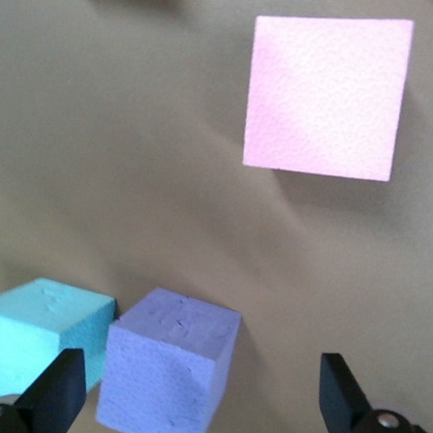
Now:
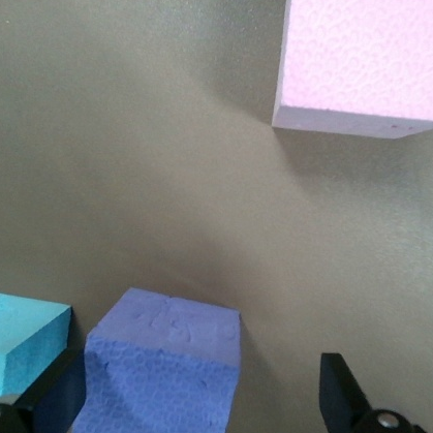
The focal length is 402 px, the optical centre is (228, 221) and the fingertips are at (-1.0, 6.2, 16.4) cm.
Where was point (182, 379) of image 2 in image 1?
[174, 365]
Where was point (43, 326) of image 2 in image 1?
[90, 313]
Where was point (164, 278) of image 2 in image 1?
[184, 282]
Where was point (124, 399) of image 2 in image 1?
[134, 373]
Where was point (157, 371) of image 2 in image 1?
[157, 357]
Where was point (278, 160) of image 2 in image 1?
[274, 191]
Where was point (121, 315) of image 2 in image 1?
[140, 311]
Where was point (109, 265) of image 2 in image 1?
[143, 268]
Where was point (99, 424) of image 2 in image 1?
[117, 389]
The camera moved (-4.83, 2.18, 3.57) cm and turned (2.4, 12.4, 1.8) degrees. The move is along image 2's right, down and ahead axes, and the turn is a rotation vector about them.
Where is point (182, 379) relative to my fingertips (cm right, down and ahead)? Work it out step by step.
Same point in image 1: (174, 365)
Lens distortion: small
Corrected for the turn = (174, 365) rotated by (-2.4, -12.4, -1.8) degrees = (85, 396)
Disparity in x = 85 - 182 = -97 px
Pixels from centre = 85 - 228 = -143 px
Depth = (focal length * move right - pixels from centre * move ahead) / disparity = (402 * (-4.83) - (-143) * 3.57) / (-97) = (-1941.66 - (-510.51)) / (-97) = -1431.15 / (-97) = 14.8 cm
Right of the camera = (x - centre x) * depth / focal length = (182 - 228) * 14.8 / 402 = -1.7 cm
Down from the camera = (y - centre y) * depth / focal length = (379 - 221) * 14.8 / 402 = 5.8 cm
Offset = (right, down, depth) - fingertips = (-1.7, 5.8, 14.8) - (-1.0, 6.2, 16.4) = (-0.7, -0.4, -1.6) cm
Is that point where the fingertips would close? yes
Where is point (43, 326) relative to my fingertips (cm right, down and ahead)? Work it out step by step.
Same point in image 1: (90, 313)
Lens distortion: small
Corrected for the turn = (90, 313) rotated by (-2.4, -12.4, -1.8) degrees = (-15, 348)
Disparity in x = -15 - 43 = -58 px
Pixels from centre = -15 - 228 = -243 px
Depth = (focal length * move right - pixels from centre * move ahead) / disparity = (402 * (-4.83) - (-243) * 3.57) / (-58) = (-1941.66 - (-867.51)) / (-58) = -1074.15 / (-58) = 18.5 cm
Right of the camera = (x - centre x) * depth / focal length = (43 - 228) * 18.5 / 402 = -8.5 cm
Down from the camera = (y - centre y) * depth / focal length = (326 - 221) * 18.5 / 402 = 4.8 cm
Offset = (right, down, depth) - fingertips = (-8.5, 4.8, 18.5) - (-1.0, 6.2, 16.4) = (-7.5, -1.4, 2.1) cm
Is that point where the fingertips would close? no
